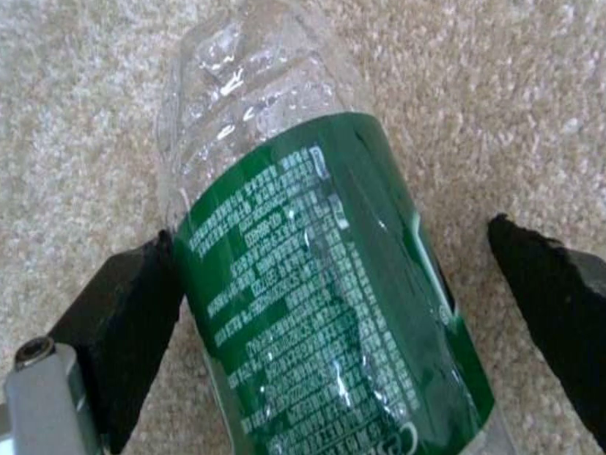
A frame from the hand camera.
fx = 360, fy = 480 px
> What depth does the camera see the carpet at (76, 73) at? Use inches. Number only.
6.7
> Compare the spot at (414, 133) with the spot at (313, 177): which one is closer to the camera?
spot at (313, 177)
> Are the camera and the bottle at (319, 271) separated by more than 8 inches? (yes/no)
No
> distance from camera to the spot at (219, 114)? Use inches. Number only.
4.0
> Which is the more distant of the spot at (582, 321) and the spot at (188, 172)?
spot at (188, 172)
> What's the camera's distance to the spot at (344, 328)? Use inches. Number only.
3.3
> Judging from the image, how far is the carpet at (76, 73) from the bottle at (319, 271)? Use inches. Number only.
6.0
